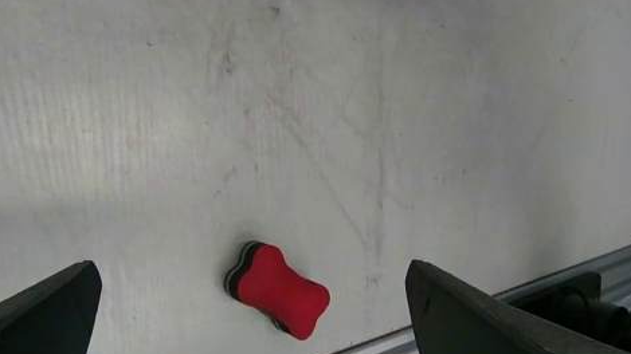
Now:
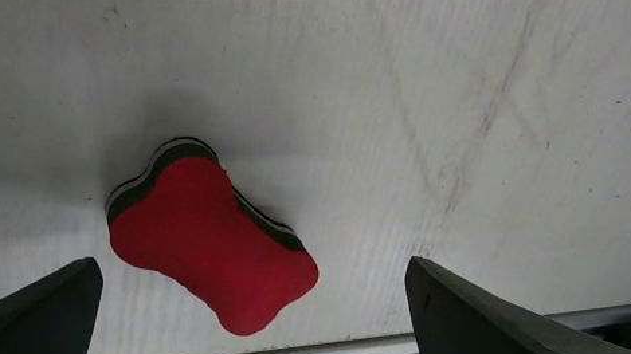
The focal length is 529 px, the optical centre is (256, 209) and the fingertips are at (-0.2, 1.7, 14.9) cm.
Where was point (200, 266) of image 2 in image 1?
[277, 300]
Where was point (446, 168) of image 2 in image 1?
[369, 231]
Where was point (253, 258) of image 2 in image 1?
[300, 290]
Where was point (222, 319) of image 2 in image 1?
[291, 331]
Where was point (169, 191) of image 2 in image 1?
[260, 262]
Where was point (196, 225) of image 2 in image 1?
[273, 277]
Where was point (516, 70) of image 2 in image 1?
[383, 176]
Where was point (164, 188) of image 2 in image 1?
[257, 262]
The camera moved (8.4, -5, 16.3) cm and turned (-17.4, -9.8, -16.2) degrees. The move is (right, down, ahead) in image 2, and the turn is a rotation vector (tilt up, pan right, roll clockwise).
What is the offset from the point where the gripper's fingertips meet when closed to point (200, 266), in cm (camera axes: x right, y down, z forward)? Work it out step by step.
Same point in image 1: (277, 300)
Lens distortion: small
Without the rotation = (277, 300) rotated by (17.4, 9.8, 16.2) degrees = (364, 155)
Shift in x = 364 − 200 = 164 px
Pixels from centre = 364 − 256 = 108 px
Depth = (focal length × move right − pixels from centre × move ahead) / shift = (529 × 8.4 − 108 × 16.3) / 164 = (4443.6 − 1760.4) / 164 = 2683.2 / 164 = 16.4 cm
Right of the camera = (x − centre x) × depth / focal length = (200 − 256) × 16.4 / 529 = -1.7 cm
Down from the camera = (y − centre y) × depth / focal length = (266 − 209) × 16.4 / 529 = 1.8 cm
Offset = (right, down, depth) − fingertips = (-1.7, 1.8, 16.4) − (-0.2, 1.7, 14.9) = (-1.5, 0.1, 1.5) cm
Between the fingers? maybe
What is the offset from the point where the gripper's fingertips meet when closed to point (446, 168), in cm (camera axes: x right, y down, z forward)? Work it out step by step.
Same point in image 1: (369, 231)
Lens distortion: small
Without the rotation = (369, 231) rotated by (17.4, 9.8, 16.2) degrees = (484, 113)
Shift in y = 113 − 168 = -55 px
Pixels from centre = 113 − 209 = -96 px
Depth = (focal length × move down − pixels from centre × move ahead) / shift = (529 × (-5) − (-96) × 16.3) / (-55) = (-2645 − (-1564.8)) / (-55) = -1080.2 / (-55) = 19.6 cm
Right of the camera = (x − centre x) × depth / focal length = (446 − 256) × 19.6 / 529 = 7.0 cm
Down from the camera = (y − centre y) × depth / focal length = (168 − 209) × 19.6 / 529 = -1.5 cm
Offset = (right, down, depth) − fingertips = (7.0, -1.5, 19.6) − (-0.2, 1.7, 14.9) = (7.2, -3.2, 4.7) cm
Between the fingers? no
